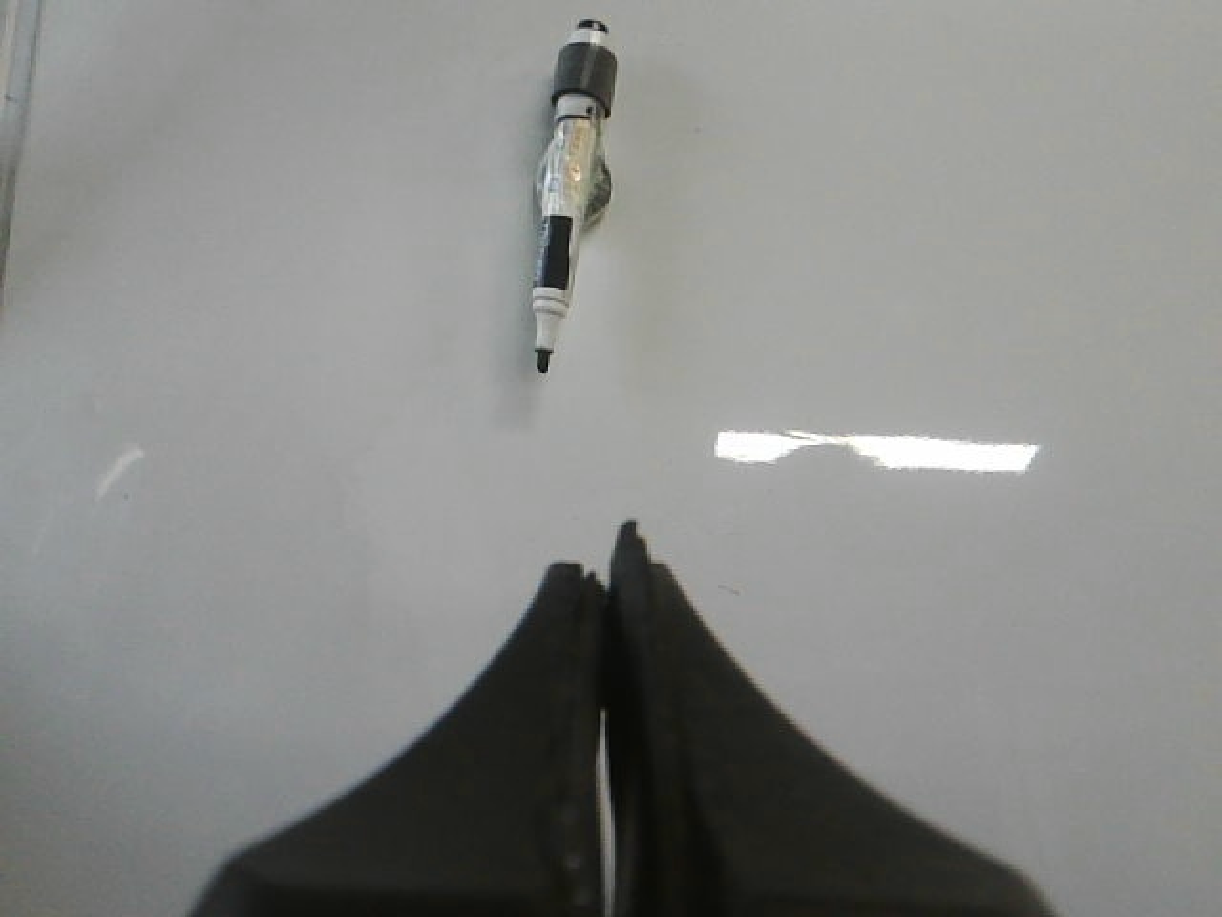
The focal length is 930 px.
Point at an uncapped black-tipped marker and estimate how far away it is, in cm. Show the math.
Pixel: (566, 193)
Edge pixels: (536, 193), (608, 200)
Size in the image = sqrt((608 - 536)^2 + (200 - 193)^2) = 72 px
True size ≈ 2.9 cm
Distance from the camera = focal length * true size / size in the image = 930 * 2.9 / 72 = 37.5 cm
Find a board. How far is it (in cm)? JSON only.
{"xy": [993, 230], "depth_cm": 35.9}
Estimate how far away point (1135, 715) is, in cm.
34.3
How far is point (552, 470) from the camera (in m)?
0.358
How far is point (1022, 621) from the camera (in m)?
0.347
